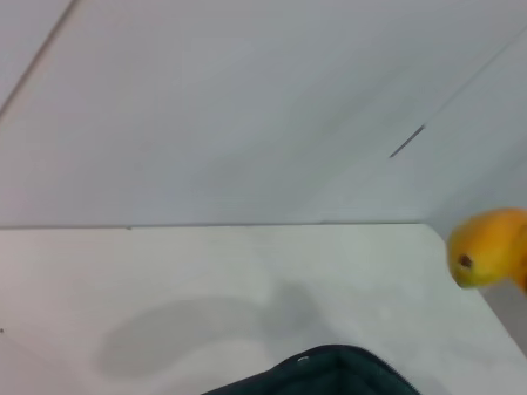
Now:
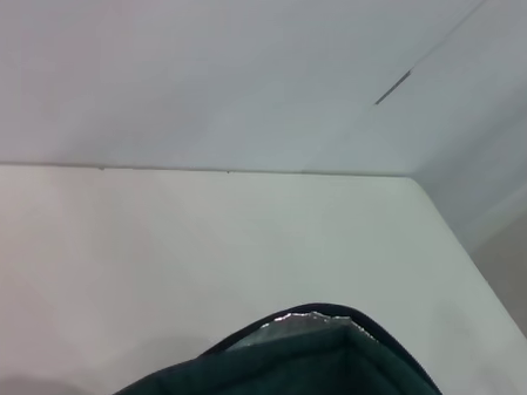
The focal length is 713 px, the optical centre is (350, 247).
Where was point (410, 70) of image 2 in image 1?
[423, 124]
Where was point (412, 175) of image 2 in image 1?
[427, 221]
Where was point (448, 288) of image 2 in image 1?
[465, 334]
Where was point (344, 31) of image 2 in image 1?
[359, 91]
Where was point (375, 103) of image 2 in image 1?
[389, 156]
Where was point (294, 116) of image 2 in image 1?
[311, 171]
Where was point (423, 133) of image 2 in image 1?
[436, 181]
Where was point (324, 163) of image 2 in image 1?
[340, 213]
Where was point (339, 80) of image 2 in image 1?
[355, 136]
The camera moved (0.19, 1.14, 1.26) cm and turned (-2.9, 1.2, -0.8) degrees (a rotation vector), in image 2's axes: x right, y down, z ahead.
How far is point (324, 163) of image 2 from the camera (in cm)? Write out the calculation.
Same point in image 1: (340, 213)
Lens distortion: small
Corrected for the turn = (340, 213) rotated by (2.9, -1.2, 0.8) degrees = (326, 176)
Shift in y = 176 - 163 = 13 px
Pixels from centre = 176 - 247 = -71 px
Depth = (focal length · move down - pixels from centre · move ahead) / shift = (713 · 1.14 - (-71) · 1.26) / 13 = (812.82 - (-89.46)) / 13 = 902.28 / 13 = 69.4 cm
